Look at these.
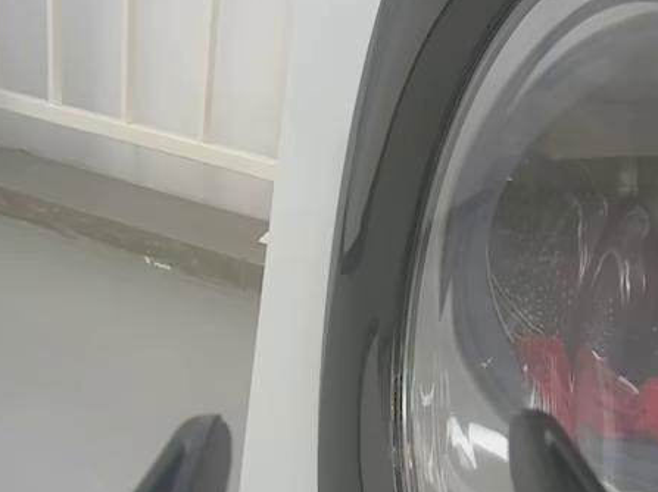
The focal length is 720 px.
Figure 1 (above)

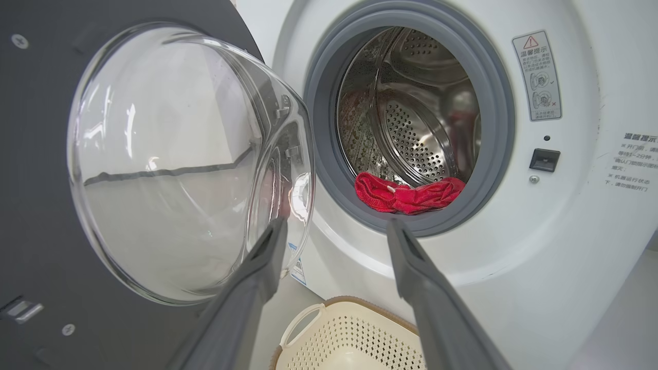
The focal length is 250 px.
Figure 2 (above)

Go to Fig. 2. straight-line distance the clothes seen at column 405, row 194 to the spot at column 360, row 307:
24 centimeters.
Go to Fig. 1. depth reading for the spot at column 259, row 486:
59 centimeters.
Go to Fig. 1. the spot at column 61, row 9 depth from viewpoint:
130 centimeters.
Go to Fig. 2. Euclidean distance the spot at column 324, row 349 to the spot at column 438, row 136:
57 centimeters.
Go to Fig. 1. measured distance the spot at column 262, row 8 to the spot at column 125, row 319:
55 centimeters.
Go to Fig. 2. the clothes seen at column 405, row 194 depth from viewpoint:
44 centimeters.
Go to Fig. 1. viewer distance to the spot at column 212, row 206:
146 centimeters.
